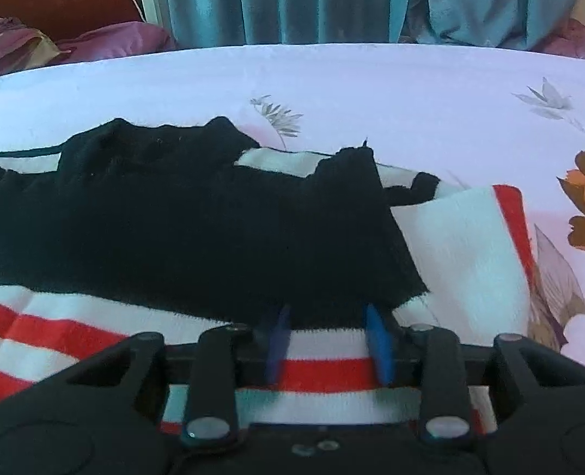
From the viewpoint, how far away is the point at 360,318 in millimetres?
161

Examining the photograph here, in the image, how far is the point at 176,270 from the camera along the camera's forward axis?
0.191m

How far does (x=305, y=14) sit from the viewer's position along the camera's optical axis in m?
1.250

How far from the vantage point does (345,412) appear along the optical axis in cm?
13.7

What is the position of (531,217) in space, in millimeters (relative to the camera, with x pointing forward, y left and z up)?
(203, -135, 11)

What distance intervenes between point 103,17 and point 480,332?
1.775 m

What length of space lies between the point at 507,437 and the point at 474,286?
0.120m

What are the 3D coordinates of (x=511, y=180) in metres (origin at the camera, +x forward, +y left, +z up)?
(0.224, -0.134, 0.034)

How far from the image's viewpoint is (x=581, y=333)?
15.2 cm

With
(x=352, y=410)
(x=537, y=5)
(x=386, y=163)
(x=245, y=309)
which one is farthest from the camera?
(x=537, y=5)

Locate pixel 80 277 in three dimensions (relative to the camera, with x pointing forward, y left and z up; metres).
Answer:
(0.191, 0.110, -0.021)

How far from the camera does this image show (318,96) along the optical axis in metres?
0.308

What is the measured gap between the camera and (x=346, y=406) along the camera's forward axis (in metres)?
0.139

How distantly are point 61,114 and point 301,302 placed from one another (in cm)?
32.8

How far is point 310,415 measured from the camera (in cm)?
13.8

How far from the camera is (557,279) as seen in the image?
17.4 centimetres

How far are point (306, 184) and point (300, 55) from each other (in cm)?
20.6

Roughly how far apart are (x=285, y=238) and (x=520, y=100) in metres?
0.239

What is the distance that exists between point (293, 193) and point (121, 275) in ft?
0.328

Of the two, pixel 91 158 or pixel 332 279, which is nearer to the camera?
pixel 332 279

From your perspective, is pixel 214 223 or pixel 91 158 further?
pixel 91 158

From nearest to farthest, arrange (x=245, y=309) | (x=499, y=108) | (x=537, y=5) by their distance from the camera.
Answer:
1. (x=245, y=309)
2. (x=499, y=108)
3. (x=537, y=5)

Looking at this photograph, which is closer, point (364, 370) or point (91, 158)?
point (364, 370)
